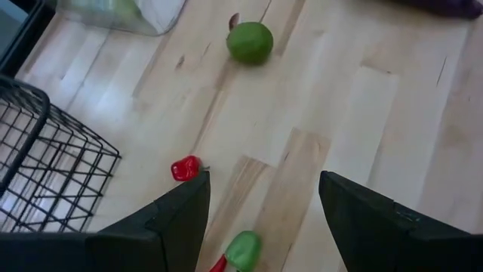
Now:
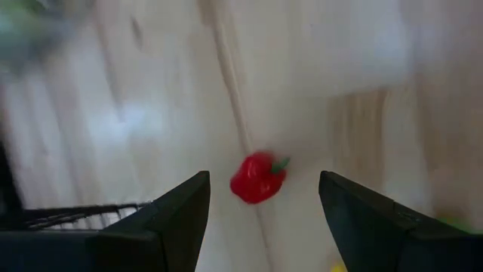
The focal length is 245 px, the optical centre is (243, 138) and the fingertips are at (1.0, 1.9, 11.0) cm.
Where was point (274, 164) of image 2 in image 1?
[201, 166]
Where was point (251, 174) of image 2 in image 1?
[187, 164]
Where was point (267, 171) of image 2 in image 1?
[196, 167]
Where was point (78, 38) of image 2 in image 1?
[146, 39]
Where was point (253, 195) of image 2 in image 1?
[180, 174]
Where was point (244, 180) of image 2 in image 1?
[181, 165]
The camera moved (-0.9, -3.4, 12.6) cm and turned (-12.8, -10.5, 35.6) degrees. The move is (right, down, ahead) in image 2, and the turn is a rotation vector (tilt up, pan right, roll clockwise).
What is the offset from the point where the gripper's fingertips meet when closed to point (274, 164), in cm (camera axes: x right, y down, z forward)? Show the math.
In image 1: (201, 166)
Lens distortion: small
Without the rotation = (201, 166) rotated by (12.8, 10.5, -35.6) degrees = (251, 120)
Disparity in y = 120 - 164 = -44 px
Pixels from centre = 120 - 138 = -18 px
Depth = (focal length * move down - pixels from centre * move ahead) / disparity = (245 * (-3.4) - (-18) * 12.6) / (-44) = (-833 - (-226.8)) / (-44) = -606.2 / (-44) = 13.8 cm
Right of the camera = (x - centre x) * depth / focal length = (274 - 243) * 13.8 / 245 = 1.7 cm
Down from the camera = (y - centre y) * depth / focal length = (164 - 138) * 13.8 / 245 = 1.5 cm
From the fingertips = (right, down, depth) - fingertips = (1.7, 1.5, 13.8) - (1.0, 1.9, 11.0) = (0.7, -0.4, 2.8) cm
Between the fingers? no
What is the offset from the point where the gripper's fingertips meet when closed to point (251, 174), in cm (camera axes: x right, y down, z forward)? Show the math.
In image 1: (187, 164)
Lens distortion: small
Without the rotation = (187, 164) rotated by (12.8, 10.5, -35.6) degrees = (239, 126)
Disparity in y = 126 - 174 = -48 px
Pixels from centre = 126 - 138 = -12 px
Depth = (focal length * move down - pixels from centre * move ahead) / disparity = (245 * (-3.4) - (-12) * 12.6) / (-48) = (-833 - (-151.2)) / (-48) = -681.8 / (-48) = 14.2 cm
Right of the camera = (x - centre x) * depth / focal length = (251 - 243) * 14.2 / 245 = 0.5 cm
Down from the camera = (y - centre y) * depth / focal length = (174 - 138) * 14.2 / 245 = 2.1 cm
From the fingertips = (right, down, depth) - fingertips = (0.5, 2.1, 14.2) - (1.0, 1.9, 11.0) = (-0.5, 0.2, 3.2) cm
Between the fingers? no
